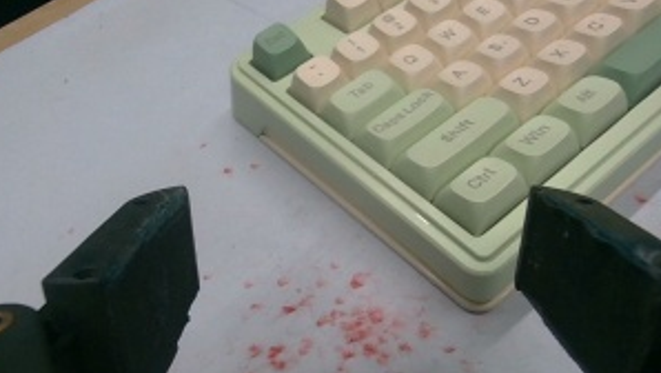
I'm trying to tell which is farther from the camera, the keyboard or the Ctrl key at [486, 187]. Return JSON. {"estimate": "keyboard"}
How wide is the Ctrl key at [486, 187] where the fingers would close on it? I need it in millimeters. Return JSON. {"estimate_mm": 22}
